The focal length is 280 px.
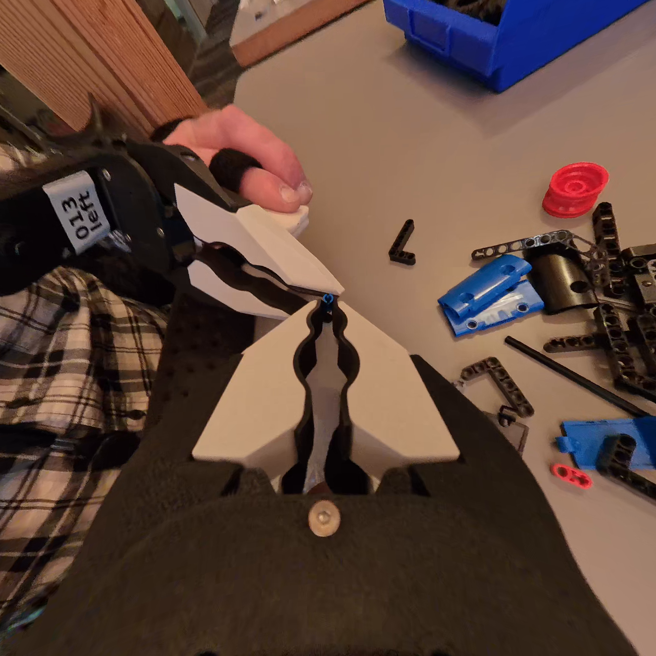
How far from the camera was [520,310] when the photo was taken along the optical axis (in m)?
0.181

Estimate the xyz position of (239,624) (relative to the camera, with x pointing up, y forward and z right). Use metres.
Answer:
(-0.041, 0.038, -0.012)

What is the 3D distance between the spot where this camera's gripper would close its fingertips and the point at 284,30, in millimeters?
590

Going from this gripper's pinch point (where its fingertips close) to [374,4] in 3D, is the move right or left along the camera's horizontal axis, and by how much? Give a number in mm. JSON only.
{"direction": "right", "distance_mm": 73}

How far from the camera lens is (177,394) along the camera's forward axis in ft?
0.785

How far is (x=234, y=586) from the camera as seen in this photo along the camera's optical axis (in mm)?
42

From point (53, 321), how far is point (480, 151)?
0.418 meters

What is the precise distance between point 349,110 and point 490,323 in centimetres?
32.7

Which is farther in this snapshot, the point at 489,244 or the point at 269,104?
the point at 269,104

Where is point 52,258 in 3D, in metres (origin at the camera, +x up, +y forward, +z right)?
(0.037, 0.147, -0.147)

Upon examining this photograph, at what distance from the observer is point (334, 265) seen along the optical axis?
26.0cm

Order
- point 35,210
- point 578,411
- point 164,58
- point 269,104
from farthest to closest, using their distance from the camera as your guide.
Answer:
1. point 164,58
2. point 269,104
3. point 578,411
4. point 35,210

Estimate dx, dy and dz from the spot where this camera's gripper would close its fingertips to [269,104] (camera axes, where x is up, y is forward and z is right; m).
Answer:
(0.336, 0.278, -0.093)

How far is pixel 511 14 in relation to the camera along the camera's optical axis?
21.0 cm

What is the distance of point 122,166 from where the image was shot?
0.150 m

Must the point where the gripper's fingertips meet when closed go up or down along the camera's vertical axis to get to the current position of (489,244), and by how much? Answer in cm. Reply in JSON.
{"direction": "up", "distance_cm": 5.0}

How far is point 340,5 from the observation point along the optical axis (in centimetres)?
44.4

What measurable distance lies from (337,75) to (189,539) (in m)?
0.523

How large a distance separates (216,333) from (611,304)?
0.282 metres

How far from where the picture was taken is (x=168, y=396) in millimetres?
243

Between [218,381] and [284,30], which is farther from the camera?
[284,30]

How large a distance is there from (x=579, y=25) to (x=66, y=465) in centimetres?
56.7

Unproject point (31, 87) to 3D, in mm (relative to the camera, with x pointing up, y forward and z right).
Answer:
(376, 430, -463)

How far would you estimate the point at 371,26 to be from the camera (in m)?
0.409

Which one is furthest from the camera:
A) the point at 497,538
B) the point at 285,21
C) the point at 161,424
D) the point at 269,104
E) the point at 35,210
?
the point at 285,21

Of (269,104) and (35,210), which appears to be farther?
(269,104)

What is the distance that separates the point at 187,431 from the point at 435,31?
16.06 inches
